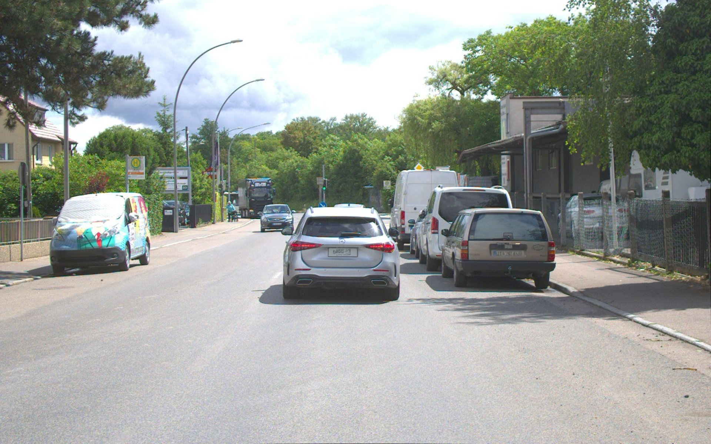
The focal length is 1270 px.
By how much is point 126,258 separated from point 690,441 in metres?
21.8

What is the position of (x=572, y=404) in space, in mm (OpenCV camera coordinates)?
(1670, 1416, 9670)

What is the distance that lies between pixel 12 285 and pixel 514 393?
16975mm

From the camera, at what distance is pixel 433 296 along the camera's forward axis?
20.9 m

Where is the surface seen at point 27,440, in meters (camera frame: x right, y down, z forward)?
(-2.10, 1.43, 8.21)

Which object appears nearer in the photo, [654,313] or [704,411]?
[704,411]

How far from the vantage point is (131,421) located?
887 centimetres

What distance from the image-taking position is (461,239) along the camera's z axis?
24124mm

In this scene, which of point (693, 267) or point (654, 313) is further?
point (693, 267)

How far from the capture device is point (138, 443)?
8.12 meters

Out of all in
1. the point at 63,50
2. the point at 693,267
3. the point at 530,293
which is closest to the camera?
the point at 530,293

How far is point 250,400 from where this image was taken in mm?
9767

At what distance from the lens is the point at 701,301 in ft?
61.5

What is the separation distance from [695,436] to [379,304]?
11.0 meters

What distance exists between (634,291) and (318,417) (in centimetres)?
1287

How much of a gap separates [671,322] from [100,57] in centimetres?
1626

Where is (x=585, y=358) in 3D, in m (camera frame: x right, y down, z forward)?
(2.32, 1.40, 12.66)

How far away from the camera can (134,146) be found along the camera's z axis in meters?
55.3

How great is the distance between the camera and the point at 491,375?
36.8 feet

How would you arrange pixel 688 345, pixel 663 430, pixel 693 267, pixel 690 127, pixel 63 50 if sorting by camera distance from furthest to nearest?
1. pixel 63 50
2. pixel 693 267
3. pixel 690 127
4. pixel 688 345
5. pixel 663 430

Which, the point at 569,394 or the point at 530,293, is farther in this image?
the point at 530,293

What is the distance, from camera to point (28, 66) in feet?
86.2

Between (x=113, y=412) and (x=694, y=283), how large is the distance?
14.6 m
